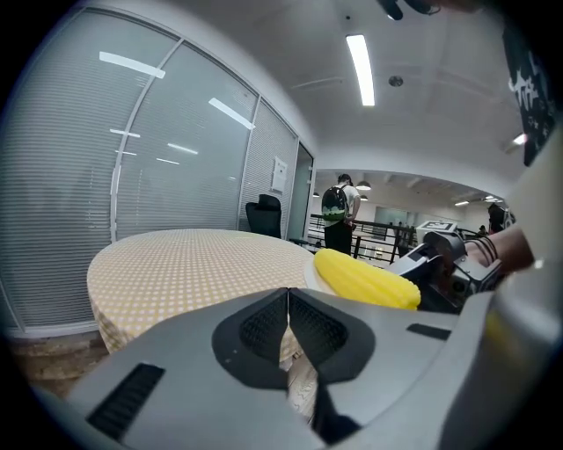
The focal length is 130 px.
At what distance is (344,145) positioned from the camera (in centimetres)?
258.2

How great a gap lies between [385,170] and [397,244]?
1560 millimetres

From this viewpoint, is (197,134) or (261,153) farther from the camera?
(261,153)

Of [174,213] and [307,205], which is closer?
[174,213]

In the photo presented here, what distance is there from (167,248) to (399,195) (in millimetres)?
5791

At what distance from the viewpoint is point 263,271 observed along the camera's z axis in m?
0.432

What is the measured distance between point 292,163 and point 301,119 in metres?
0.976

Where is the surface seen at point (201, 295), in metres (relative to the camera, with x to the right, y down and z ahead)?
(-0.183, 0.159, 0.251)

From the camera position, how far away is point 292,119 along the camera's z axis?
1864mm

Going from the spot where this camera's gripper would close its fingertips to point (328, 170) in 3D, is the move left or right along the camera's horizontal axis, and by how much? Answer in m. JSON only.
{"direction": "right", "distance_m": 1.048}

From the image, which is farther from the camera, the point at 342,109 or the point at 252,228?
the point at 342,109

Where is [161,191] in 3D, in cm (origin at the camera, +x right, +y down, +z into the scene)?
(-85.4, -24.1, 72.5)

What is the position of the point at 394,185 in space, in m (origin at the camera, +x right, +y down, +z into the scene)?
(3.940, -1.435, 3.798)

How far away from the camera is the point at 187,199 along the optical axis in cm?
90.9

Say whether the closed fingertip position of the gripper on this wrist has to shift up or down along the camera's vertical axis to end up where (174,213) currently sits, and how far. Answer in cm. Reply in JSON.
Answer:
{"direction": "up", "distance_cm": 14.6}

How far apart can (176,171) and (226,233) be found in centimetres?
60.5

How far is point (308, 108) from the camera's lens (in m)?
2.218

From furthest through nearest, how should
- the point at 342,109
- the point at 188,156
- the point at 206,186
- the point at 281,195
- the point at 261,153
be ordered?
the point at 342,109 > the point at 281,195 > the point at 261,153 > the point at 206,186 > the point at 188,156

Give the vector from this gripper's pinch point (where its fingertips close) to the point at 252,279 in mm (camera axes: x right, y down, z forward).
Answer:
(-97, 105, 261)

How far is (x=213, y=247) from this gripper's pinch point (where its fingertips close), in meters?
0.585

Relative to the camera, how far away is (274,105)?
4.824 ft

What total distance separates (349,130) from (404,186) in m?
3.042

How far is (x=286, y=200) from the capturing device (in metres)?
2.127

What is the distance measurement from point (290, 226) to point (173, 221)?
203.4cm

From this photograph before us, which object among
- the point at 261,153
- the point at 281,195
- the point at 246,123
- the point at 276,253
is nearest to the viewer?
the point at 276,253

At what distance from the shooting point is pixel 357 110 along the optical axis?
216.2cm

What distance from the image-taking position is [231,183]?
1240 millimetres
